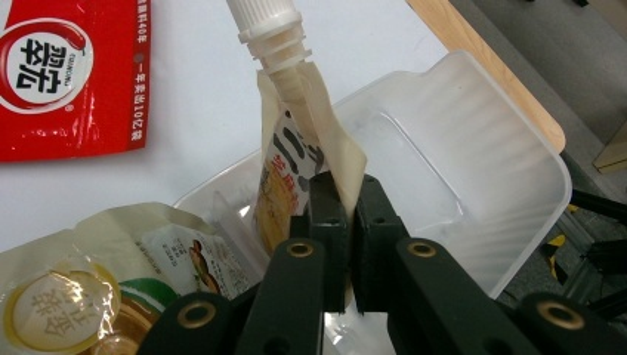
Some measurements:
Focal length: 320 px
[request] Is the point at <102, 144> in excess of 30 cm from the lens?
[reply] no
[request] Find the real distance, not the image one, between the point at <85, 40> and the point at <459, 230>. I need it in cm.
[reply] roughly 34.0 cm
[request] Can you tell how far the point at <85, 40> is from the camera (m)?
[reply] roughly 0.243 m
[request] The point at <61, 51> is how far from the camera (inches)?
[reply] roughly 9.3 in
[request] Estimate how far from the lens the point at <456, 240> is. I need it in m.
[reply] roughly 0.274 m
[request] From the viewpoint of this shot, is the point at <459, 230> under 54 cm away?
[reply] yes
